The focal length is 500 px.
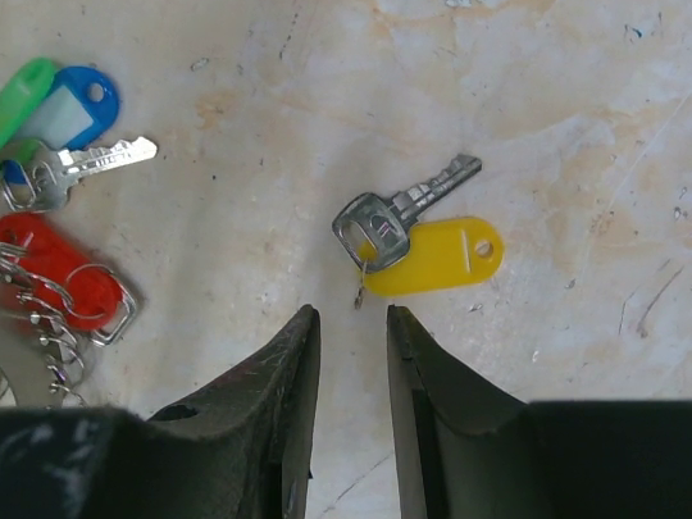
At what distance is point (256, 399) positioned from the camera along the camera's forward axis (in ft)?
0.263

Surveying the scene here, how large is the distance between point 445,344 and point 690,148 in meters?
0.104

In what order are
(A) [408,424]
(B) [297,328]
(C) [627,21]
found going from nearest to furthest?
1. (A) [408,424]
2. (B) [297,328]
3. (C) [627,21]

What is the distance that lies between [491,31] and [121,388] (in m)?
0.174

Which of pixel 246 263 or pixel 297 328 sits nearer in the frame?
pixel 297 328

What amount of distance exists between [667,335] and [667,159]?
60 millimetres

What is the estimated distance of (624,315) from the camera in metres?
0.167

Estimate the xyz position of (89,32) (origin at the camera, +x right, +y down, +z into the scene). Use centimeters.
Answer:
(-8.3, -7.4, 16.3)

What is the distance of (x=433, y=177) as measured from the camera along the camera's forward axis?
164mm

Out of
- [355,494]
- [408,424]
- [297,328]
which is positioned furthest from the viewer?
[355,494]

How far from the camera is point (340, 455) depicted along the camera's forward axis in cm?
17.9

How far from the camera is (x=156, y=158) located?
168mm

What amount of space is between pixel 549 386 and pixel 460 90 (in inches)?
4.14

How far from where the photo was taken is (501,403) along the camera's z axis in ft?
0.248

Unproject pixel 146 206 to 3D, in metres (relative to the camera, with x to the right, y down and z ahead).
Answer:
(-0.066, -0.018, 0.170)

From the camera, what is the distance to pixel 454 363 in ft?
0.319

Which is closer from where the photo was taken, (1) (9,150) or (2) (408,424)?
(2) (408,424)

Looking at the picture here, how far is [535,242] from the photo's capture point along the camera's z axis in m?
0.166

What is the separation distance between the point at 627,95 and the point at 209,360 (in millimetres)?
166

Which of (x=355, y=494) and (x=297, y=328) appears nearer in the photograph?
(x=297, y=328)

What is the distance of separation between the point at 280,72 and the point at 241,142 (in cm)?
2.6

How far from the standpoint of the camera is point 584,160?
0.529 feet

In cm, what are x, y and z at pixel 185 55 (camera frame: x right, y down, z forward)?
(-5.2, -6.6, 16.3)
